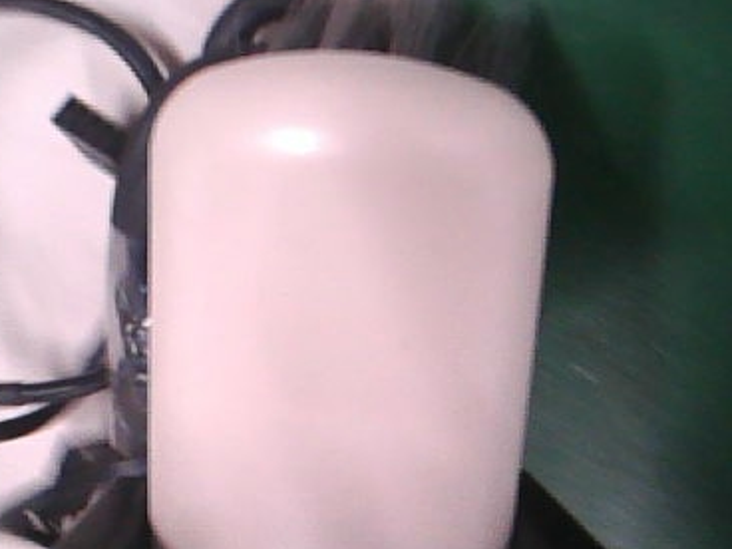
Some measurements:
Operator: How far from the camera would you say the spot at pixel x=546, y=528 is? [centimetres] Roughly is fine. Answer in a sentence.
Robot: The distance between the lens and the spot at pixel x=546, y=528 is 11 cm.
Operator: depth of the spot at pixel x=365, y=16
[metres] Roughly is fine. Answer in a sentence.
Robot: The camera sees the spot at pixel x=365, y=16 at a depth of 0.14 m.
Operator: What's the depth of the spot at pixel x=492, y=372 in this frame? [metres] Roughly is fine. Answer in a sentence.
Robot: The range from the camera to the spot at pixel x=492, y=372 is 0.10 m.
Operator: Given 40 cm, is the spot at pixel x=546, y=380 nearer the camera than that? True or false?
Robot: True.
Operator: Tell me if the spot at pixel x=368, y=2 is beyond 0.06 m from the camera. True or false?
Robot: True.
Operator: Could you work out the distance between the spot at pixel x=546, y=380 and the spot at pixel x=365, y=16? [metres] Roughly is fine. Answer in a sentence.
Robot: The spot at pixel x=546, y=380 and the spot at pixel x=365, y=16 are 0.07 m apart.
